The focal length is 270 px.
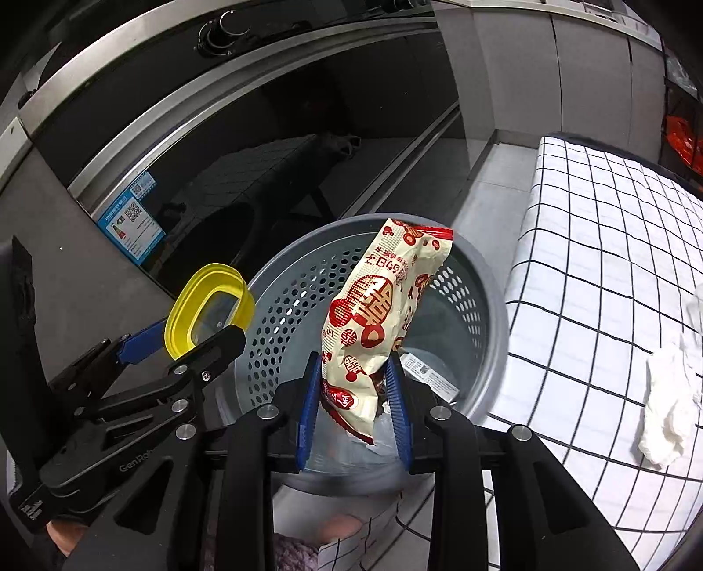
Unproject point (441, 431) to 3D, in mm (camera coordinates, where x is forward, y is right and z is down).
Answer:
(69, 26, 38)

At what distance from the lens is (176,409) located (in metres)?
0.080

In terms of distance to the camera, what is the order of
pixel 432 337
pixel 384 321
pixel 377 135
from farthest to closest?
pixel 377 135 > pixel 432 337 > pixel 384 321

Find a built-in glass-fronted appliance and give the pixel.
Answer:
(273, 145)

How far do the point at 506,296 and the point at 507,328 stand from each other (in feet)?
0.167

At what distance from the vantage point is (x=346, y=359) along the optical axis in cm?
10.7

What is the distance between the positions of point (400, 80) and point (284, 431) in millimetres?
601

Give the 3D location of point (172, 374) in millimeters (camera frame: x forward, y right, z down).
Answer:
(99, -82, 34)

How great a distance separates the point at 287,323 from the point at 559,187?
1.279 ft

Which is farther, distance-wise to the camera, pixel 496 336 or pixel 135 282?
pixel 135 282

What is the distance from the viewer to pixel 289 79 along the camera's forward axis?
254mm

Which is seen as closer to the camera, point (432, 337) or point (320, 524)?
point (432, 337)

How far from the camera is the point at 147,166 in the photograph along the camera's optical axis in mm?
178

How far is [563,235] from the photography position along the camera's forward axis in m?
0.205

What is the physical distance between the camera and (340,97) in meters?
0.326

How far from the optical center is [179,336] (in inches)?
6.52

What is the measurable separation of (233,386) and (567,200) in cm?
41.7

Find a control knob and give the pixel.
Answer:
[229, 26]

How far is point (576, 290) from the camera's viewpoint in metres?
0.173
